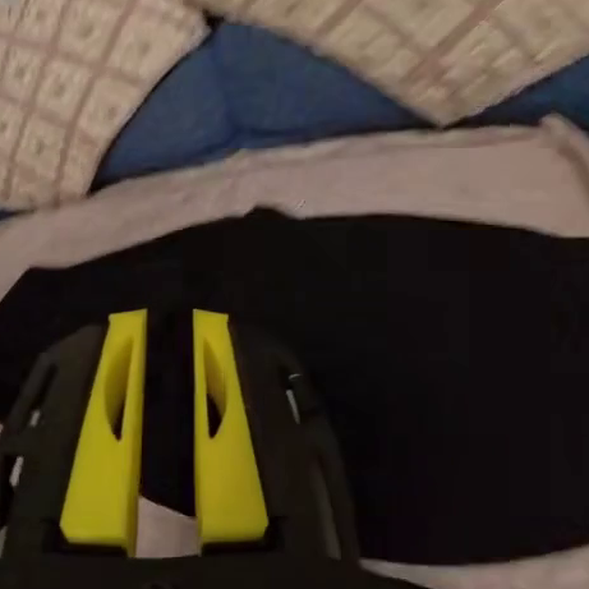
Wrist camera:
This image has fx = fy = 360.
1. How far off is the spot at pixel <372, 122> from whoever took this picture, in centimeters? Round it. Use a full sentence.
From the viewpoint of this photo, the spot at pixel <372, 122> is 63 centimeters away.
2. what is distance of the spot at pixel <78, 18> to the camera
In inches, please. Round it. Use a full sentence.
Looking through the camera, the spot at pixel <78, 18> is about 23 inches away.
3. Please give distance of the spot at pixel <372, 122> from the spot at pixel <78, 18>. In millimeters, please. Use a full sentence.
Going straight from the spot at pixel <372, 122> to the spot at pixel <78, 18> covers 681 millimeters.
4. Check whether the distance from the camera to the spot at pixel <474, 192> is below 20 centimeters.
Nope.
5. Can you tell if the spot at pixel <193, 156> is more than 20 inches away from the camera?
Yep.
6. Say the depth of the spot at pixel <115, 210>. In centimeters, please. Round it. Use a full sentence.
The spot at pixel <115, 210> appears at a camera distance of 63 centimeters.
